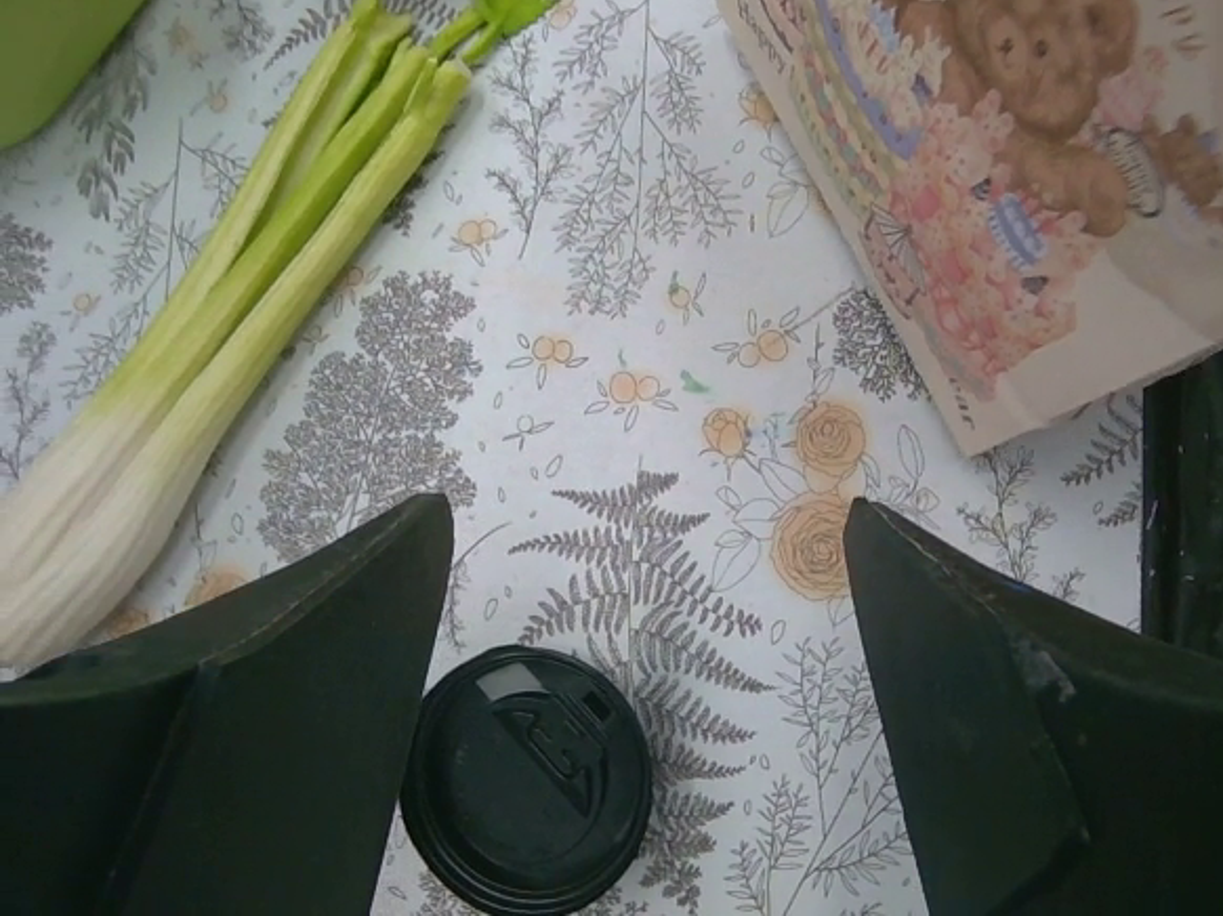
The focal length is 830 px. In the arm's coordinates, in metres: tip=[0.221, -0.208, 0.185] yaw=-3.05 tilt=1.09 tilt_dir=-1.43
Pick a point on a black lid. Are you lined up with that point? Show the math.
Black lid: pixel (530, 774)
Where the gripper would land, going straight down: (697, 561)
Offset right in the picture ≈ -0.060 m
Offset up in the picture ≈ -0.076 m
Picture right, in the arm's axes = (cos(yaw), sin(yaw)) = (cos(-3.05), sin(-3.05)) = (-0.996, -0.091)
Picture up, in the arm's axes = (-sin(yaw), cos(yaw)) = (0.091, -0.996)
Move = offset right * picture right + offset up * picture up = -0.060 * (-0.996, -0.091) + (-0.076) * (0.091, -0.996) = (0.053, 0.081) m
New position = tip + move = (0.221, -0.208) + (0.053, 0.081) = (0.274, -0.127) m
Length of the move = sqrt(0.053^2 + 0.081^2) = 0.097 m
Lined up (within 0.02 m)? 0.097 >= 0.02, so no
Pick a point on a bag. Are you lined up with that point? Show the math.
Bag: pixel (1030, 101)
Where the gripper would land, going straight down: (697, 561)
Offset right in the picture ≈ 0.085 m
Offset up in the picture ≈ 0.097 m
Picture right, in the arm's axes = (cos(yaw), sin(yaw)) = (cos(-3.05), sin(-3.05)) = (-0.996, -0.091)
Picture up, in the arm's axes = (-sin(yaw), cos(yaw)) = (0.091, -0.996)
Move = offset right * picture right + offset up * picture up = 0.085 * (-0.996, -0.091) + 0.097 * (0.091, -0.996) = (-0.076, -0.104) m
New position = tip + move = (0.221, -0.208) + (-0.076, -0.104) = (0.145, -0.312) m
Length of the move = sqrt((-0.076)^2 + (-0.104)^2) = 0.129 m
Lined up (within 0.02 m)? 0.129 >= 0.02, so no
